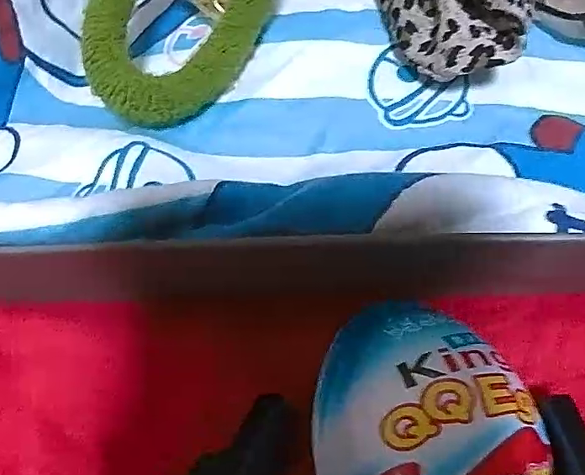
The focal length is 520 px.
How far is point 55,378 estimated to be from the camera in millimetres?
137

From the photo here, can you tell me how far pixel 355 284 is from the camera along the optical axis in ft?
0.405

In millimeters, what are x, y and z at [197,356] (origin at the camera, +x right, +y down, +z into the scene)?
(-26, 31, 134)

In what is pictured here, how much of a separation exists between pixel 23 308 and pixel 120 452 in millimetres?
56

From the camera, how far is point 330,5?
18.4 centimetres

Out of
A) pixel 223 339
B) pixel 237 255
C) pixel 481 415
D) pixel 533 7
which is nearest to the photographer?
pixel 481 415

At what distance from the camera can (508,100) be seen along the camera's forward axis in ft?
0.506

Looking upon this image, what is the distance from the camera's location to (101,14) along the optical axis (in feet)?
0.498

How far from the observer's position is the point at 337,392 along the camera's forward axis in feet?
0.325

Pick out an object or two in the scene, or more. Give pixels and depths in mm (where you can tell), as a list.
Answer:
- blue striped cartoon cloth (343, 113): 160 mm
- green scrunchie (179, 0)
- grey tray (343, 261): 113 mm

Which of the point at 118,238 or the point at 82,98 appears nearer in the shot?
the point at 118,238

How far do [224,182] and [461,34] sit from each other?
82mm

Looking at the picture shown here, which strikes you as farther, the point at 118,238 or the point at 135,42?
the point at 135,42

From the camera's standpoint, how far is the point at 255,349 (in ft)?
0.433

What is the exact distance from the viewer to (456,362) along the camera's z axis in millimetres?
95

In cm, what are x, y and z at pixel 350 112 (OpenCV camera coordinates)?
(1.7, -3.9, 16.0)

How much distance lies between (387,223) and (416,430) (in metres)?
0.042

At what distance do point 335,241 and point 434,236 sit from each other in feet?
0.067
